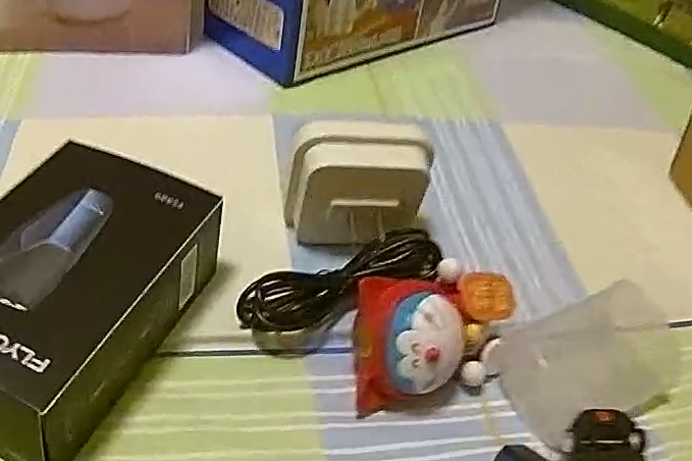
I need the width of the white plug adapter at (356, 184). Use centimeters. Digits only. 6.2
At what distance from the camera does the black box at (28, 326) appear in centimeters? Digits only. 25.6
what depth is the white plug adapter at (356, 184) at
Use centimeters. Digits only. 32.5
